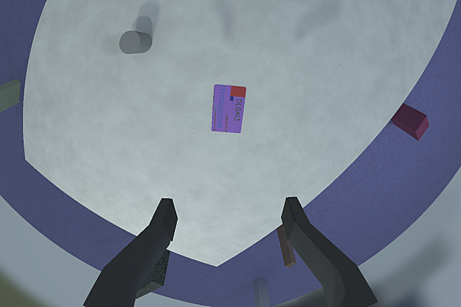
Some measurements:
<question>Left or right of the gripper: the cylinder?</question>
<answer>Left.</answer>
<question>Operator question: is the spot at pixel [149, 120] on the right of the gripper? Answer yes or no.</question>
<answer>No.</answer>
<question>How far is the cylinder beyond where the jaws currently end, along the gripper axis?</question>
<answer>Approximately 175 mm.</answer>
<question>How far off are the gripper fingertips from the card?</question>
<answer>Approximately 225 mm.</answer>
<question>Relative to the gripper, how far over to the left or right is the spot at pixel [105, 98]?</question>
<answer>238 mm left.</answer>
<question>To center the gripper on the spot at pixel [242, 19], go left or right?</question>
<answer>Right.</answer>
